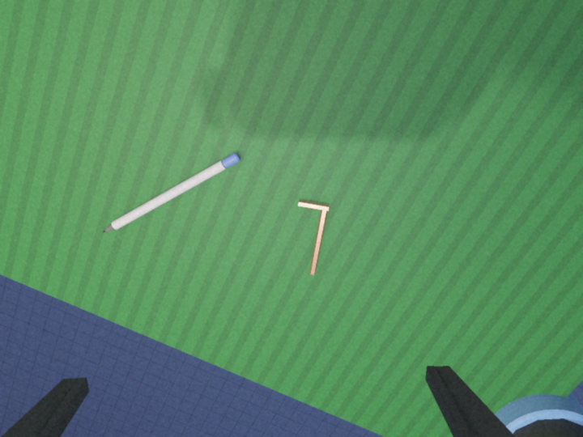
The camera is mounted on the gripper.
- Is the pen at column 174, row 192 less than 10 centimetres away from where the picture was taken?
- nope
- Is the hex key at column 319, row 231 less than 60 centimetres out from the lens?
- yep
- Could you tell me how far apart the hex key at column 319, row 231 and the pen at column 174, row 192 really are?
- 11.4 centimetres
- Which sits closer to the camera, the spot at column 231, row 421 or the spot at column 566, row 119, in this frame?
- the spot at column 566, row 119
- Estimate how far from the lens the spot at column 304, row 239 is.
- 33.0 centimetres
